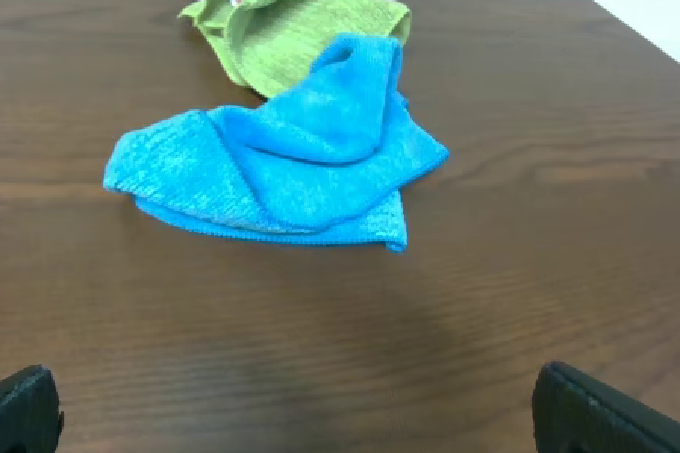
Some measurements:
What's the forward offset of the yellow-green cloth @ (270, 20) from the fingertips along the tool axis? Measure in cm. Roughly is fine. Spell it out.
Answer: thirty-six centimetres
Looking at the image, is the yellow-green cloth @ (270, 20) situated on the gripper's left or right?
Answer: left
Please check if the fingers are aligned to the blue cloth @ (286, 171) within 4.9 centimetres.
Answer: yes
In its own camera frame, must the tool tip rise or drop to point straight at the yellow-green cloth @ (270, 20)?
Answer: up
